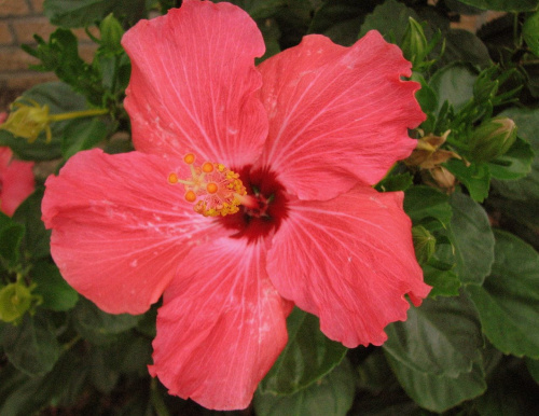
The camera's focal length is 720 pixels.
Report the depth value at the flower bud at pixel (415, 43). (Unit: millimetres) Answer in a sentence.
The camera is 281 millimetres from the flower bud at pixel (415, 43).
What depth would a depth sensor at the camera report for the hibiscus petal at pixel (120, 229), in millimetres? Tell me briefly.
259 millimetres, roughly.
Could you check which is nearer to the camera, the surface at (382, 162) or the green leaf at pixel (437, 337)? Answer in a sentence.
The surface at (382, 162) is closer.
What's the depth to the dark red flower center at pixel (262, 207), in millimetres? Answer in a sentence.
It's 284 millimetres away.
